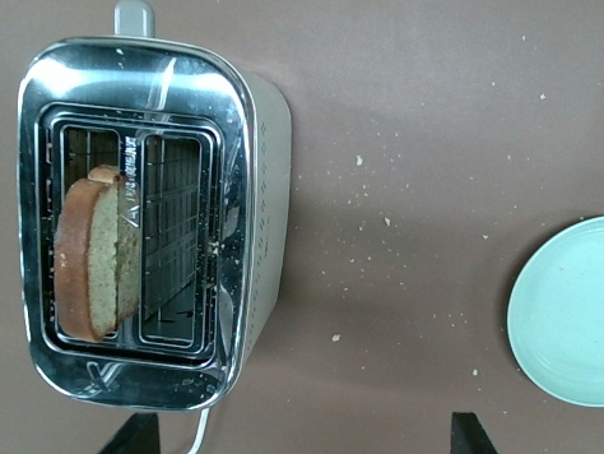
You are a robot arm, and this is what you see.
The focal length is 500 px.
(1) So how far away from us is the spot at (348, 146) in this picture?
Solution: Somewhere near 478 millimetres.
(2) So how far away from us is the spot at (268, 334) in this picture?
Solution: Somewhere near 526 millimetres.
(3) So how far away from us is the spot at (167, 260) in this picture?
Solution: Somewhere near 365 millimetres.
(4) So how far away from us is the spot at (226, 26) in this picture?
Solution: Somewhere near 470 millimetres.
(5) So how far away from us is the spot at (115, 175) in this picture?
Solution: Somewhere near 316 millimetres.
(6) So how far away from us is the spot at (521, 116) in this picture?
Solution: Somewhere near 453 millimetres.
